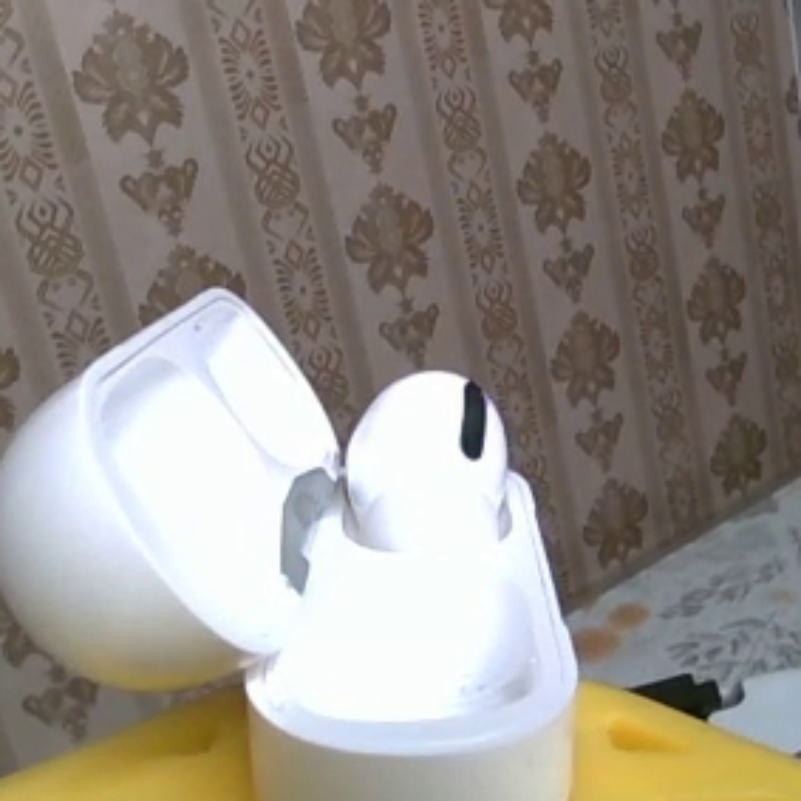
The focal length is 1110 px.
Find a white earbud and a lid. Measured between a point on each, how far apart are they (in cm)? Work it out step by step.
White earbud: at (425, 448), depth ≈ 9.4 cm
Lid: at (142, 488), depth ≈ 6.5 cm
Offset across the image ≈ 1.8 cm
Depth offset = 9.4 - 6.5 = 2.9 cm
Straight-line distance = √(offset across the image² + depth offset²) = √(1.8² + 2.9²) = 3.4 cm
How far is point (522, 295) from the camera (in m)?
0.79
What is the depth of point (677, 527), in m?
0.90
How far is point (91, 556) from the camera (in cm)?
6.1
